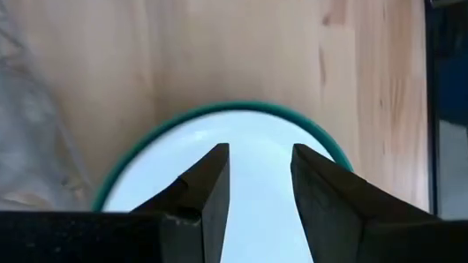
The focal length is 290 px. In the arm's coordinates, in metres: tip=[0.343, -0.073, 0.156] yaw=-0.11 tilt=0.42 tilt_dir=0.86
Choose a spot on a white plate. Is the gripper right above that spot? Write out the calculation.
White plate: pixel (265, 237)
Going straight down, the gripper lands at: (201, 131)
Offset right in the image ≈ 0.071 m
Offset up in the image ≈ -0.113 m
Image right, in the arm's axes = (cos(yaw), sin(yaw)) = (cos(-0.11), sin(-0.11)) = (0.994, -0.110)
Image up, in the arm's axes = (-sin(yaw), cos(yaw)) = (0.110, 0.994)
Move = offset right × image right + offset up × image up = 0.071 × (0.994, -0.110) + (-0.113) × (0.110, 0.994) = (0.058, -0.120) m
Target = tip + move = (0.343, -0.073) + (0.058, -0.120) = (0.401, -0.193) m
Length of the move = √(0.058² + (-0.120)²) = 0.133 m
Lined up (within 0.02 m)? 0.133 ≥ 0.02, so no
